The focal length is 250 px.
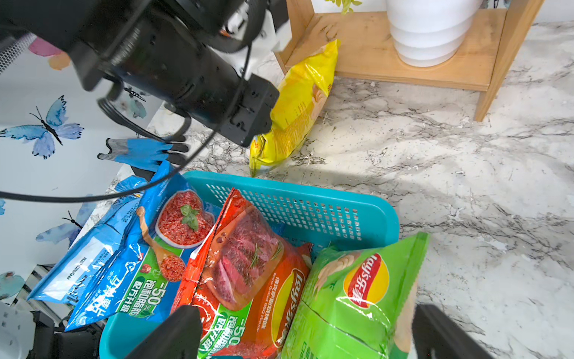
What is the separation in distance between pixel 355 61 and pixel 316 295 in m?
0.365

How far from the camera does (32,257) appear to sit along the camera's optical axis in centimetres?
61.4

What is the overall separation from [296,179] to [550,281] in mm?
363

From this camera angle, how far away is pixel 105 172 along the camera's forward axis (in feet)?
2.339

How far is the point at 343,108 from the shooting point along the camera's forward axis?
49.0cm

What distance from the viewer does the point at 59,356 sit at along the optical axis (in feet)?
1.306

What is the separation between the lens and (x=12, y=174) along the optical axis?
0.567m

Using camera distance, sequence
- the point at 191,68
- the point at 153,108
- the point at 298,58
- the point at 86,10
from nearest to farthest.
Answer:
the point at 86,10
the point at 191,68
the point at 298,58
the point at 153,108

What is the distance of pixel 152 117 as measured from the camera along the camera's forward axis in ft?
2.604

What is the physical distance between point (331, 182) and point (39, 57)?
2.233 feet

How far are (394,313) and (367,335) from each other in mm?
24

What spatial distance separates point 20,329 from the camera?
1.168ft

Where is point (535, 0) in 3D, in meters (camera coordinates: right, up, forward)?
(0.245, 0.165, 0.231)

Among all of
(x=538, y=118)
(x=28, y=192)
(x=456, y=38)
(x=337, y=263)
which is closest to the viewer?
(x=337, y=263)

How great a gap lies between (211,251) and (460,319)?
0.988 feet

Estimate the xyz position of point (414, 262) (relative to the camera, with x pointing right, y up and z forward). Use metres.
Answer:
(0.091, -0.055, 0.173)

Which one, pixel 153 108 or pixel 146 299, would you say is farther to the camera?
pixel 153 108

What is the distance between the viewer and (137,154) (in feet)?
2.045

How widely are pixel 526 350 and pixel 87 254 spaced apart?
0.497m

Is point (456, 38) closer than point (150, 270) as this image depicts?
No

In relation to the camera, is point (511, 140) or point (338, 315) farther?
point (511, 140)

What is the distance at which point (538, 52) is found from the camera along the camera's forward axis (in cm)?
39.3

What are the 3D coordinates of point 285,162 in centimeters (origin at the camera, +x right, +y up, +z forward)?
(0.0, 3.2, 48.7)
